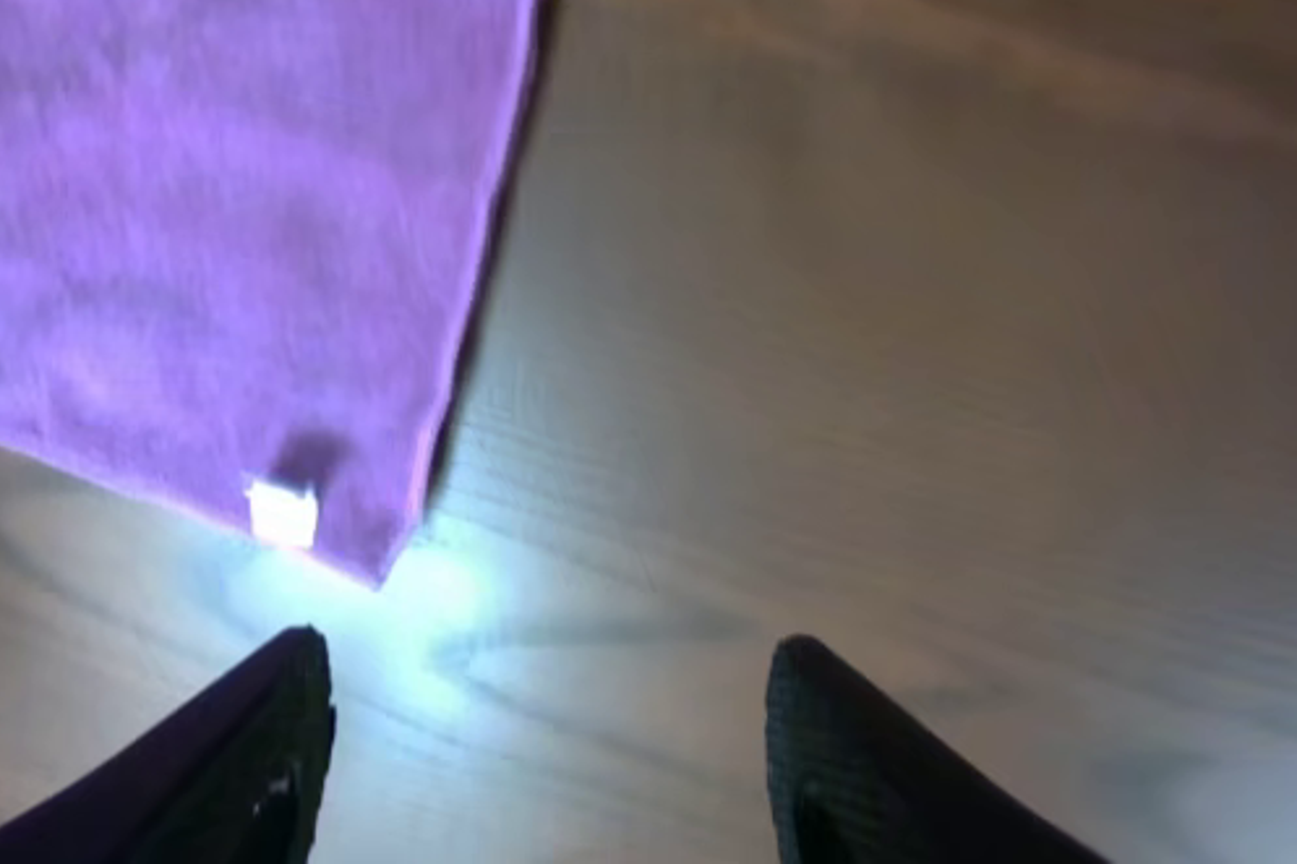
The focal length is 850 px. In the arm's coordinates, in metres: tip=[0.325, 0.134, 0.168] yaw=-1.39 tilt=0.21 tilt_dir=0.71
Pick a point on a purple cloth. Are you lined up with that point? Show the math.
Purple cloth: at (116, 144)
Going straight down, the gripper lands at: (610, 363)
Gap right in the image: about -0.160 m
Gap up in the image: about 0.068 m
Image right, in the arm's axes = (cos(yaw), sin(yaw)) = (cos(-1.39), sin(-1.39)) = (0.180, -0.984)
Image up, in the arm's axes = (-sin(yaw), cos(yaw)) = (0.984, 0.180)
Move = gap right * image right + gap up * image up = -0.160 * (0.180, -0.984) + 0.068 * (0.984, 0.180) = (0.038, 0.170) m
Target = tip + move = (0.325, 0.134) + (0.038, 0.170) = (0.363, 0.304) m
Distance to move = sqrt(0.038^2 + 0.170^2) = 0.174 m
Lined up (within 0.02 m)? 0.174 >= 0.02, so no
